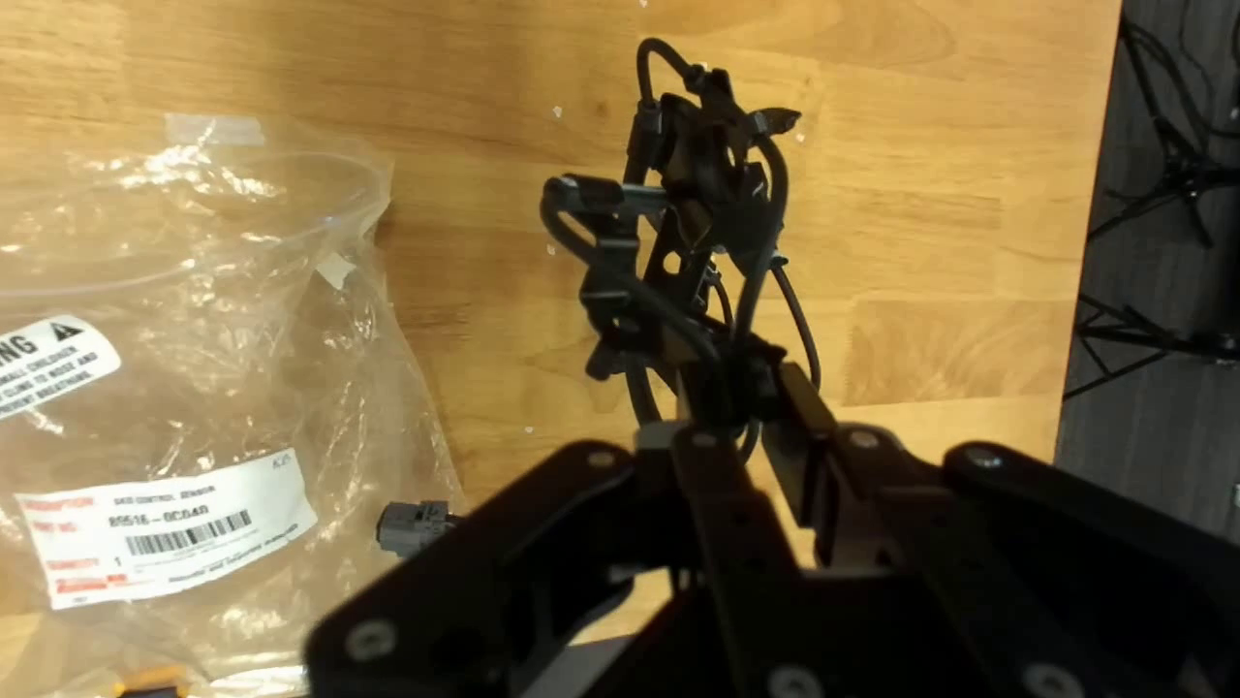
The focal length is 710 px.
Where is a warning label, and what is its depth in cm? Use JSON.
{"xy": [52, 365], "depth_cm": 24.0}
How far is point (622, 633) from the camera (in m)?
0.480
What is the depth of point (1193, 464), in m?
1.789
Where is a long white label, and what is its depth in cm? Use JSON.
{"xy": [170, 529], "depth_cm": 27.8}
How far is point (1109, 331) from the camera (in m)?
1.470
